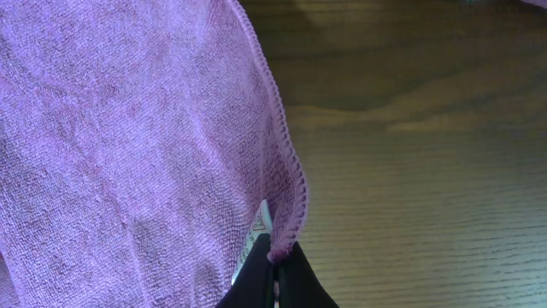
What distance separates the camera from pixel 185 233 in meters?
0.17

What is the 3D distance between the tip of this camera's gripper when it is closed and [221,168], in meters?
0.09

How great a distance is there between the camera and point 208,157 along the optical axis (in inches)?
6.74

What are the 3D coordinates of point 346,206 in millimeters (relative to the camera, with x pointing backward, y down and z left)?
(-189, 37, -52)

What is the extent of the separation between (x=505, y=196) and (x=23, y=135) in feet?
1.05

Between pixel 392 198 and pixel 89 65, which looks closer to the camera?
pixel 89 65

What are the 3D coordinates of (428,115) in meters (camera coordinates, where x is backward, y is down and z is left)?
(-0.186, -0.025, -0.106)

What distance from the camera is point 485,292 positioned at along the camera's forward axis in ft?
0.65

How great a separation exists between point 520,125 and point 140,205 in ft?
0.85

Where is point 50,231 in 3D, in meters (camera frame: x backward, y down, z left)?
(-0.172, 0.049, 0.138)

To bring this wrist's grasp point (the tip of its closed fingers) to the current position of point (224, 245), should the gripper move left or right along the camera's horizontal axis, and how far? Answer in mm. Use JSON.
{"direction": "left", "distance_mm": 28}

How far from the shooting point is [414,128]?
0.19 meters

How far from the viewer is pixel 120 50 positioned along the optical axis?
165 mm

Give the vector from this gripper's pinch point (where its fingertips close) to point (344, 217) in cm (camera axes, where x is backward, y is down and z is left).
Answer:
(-9.5, 1.0, -5.1)

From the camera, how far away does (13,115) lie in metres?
0.17

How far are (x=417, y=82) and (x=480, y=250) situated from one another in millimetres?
127

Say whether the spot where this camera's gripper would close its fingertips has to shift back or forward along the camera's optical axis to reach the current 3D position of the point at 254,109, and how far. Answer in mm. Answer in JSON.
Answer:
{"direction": "forward", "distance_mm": 71}

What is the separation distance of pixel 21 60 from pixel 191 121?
10.8 cm

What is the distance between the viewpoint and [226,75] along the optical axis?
168 mm

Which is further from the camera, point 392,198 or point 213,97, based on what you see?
point 392,198

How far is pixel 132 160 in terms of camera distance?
17.1 centimetres

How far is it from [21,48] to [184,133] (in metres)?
0.11

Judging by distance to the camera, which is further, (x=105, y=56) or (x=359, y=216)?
(x=359, y=216)

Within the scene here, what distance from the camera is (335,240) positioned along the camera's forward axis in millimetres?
191
